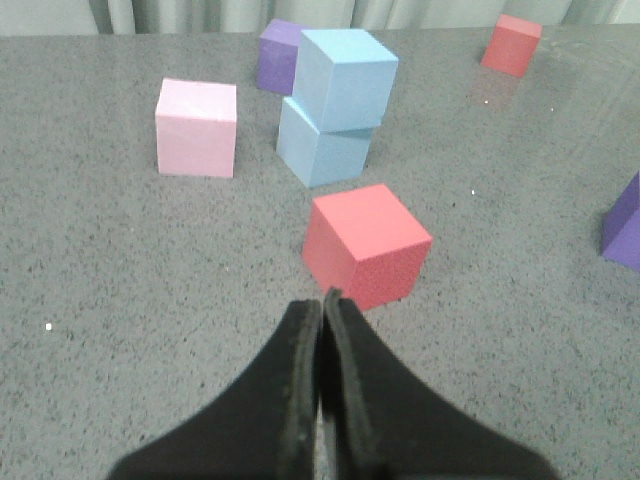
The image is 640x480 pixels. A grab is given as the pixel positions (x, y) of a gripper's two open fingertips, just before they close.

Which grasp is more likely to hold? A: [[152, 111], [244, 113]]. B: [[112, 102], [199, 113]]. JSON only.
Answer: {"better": "A", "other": "finger_hits_object"}

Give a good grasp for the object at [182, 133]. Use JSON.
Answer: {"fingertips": [[147, 126], [247, 134]]}

